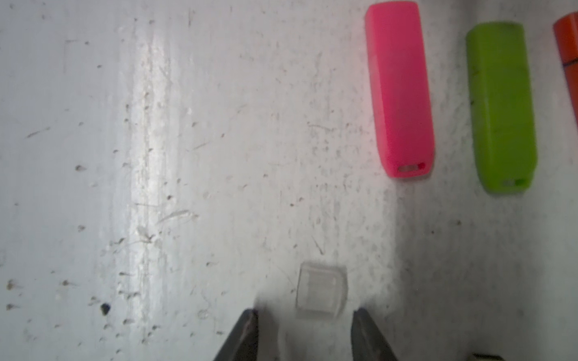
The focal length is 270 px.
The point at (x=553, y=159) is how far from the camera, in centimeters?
10.2 cm
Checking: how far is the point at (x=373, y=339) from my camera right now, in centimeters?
7.8 cm
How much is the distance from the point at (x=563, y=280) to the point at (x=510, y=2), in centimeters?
10.5 cm
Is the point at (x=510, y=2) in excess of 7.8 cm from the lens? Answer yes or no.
Yes
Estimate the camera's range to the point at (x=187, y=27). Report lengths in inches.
3.9 in
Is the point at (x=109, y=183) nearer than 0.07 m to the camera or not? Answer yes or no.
No
